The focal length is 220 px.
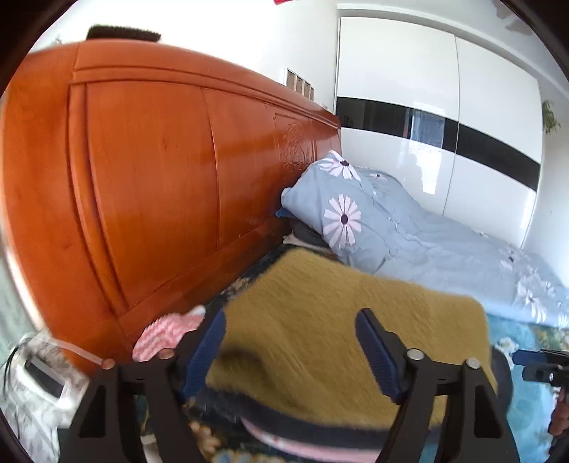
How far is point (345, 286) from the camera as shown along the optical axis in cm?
25.0

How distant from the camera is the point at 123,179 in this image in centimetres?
25.2

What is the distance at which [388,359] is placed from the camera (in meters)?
0.07

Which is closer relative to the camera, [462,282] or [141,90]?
[141,90]

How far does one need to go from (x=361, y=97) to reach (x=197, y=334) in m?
2.04

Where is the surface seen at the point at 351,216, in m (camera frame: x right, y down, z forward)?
(0.188, -0.099, 0.634)

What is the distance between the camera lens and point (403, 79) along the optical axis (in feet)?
4.04

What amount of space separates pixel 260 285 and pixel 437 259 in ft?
2.57

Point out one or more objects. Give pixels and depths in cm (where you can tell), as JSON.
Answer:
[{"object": "sweater", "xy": [341, 331]}, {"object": "headboard", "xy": [142, 178], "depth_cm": 28.4}]

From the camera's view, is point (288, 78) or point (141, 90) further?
point (288, 78)

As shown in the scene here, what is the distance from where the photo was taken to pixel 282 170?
0.70m

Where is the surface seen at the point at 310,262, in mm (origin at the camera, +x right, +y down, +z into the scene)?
(29, 17, 283)

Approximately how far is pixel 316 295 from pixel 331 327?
0.141ft

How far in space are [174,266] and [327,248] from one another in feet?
1.56

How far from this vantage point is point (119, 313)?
287mm

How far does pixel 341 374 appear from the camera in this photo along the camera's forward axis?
169mm

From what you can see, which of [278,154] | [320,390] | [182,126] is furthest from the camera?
[278,154]

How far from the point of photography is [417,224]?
3.416 ft
